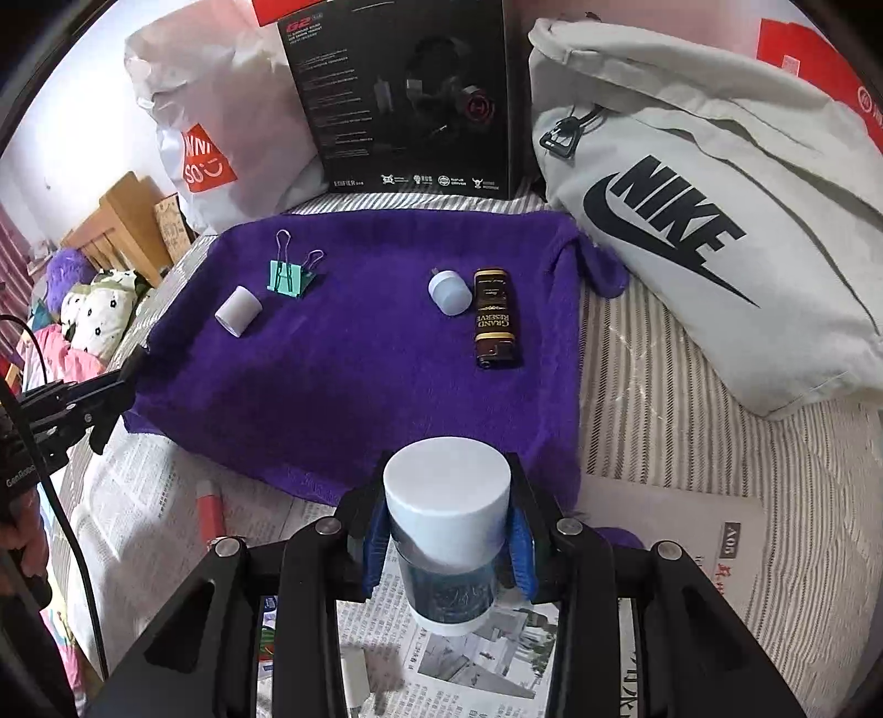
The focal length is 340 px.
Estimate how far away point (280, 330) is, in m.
0.237
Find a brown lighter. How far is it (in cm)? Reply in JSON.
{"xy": [495, 322], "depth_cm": 20.4}
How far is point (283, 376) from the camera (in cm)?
21.4
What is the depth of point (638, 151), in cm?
16.3
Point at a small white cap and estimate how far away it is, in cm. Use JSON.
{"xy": [448, 290], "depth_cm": 20.9}
